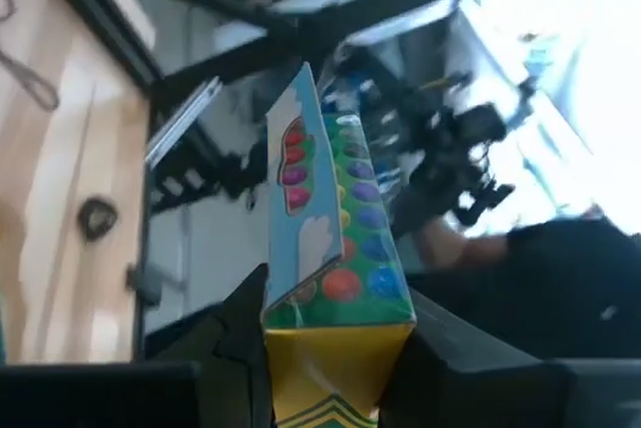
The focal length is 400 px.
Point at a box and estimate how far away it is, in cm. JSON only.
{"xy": [340, 323], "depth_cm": 7.0}
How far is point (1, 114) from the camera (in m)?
0.31
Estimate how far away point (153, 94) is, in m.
0.57
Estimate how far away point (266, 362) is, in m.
0.07
